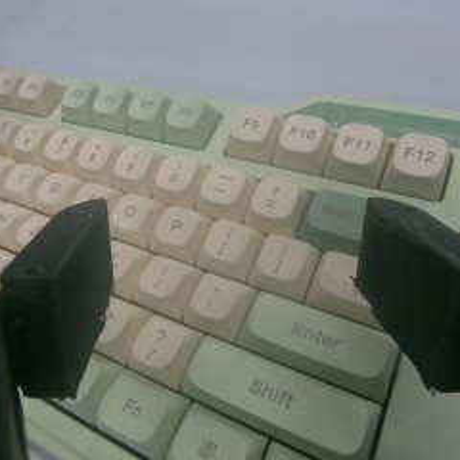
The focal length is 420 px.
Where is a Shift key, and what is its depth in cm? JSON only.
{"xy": [309, 414], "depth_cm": 10.2}
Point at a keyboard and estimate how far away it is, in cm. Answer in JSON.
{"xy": [250, 368], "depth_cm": 11.2}
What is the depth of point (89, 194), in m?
0.159
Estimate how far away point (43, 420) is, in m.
0.123
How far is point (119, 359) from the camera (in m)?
0.125
